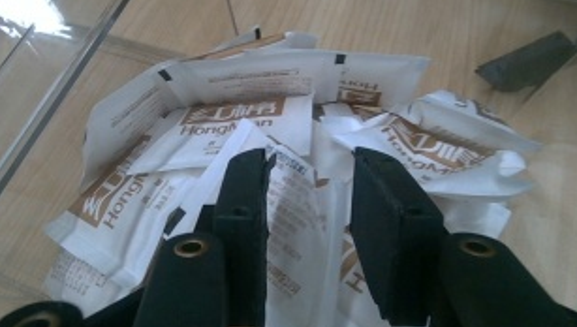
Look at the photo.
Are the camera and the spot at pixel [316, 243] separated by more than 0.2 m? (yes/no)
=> No.
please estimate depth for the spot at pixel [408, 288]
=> Approximately 0.079 m.
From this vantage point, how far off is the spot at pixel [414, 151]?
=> Approximately 0.142 m.
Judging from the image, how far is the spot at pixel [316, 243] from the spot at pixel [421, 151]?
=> Approximately 0.056 m.
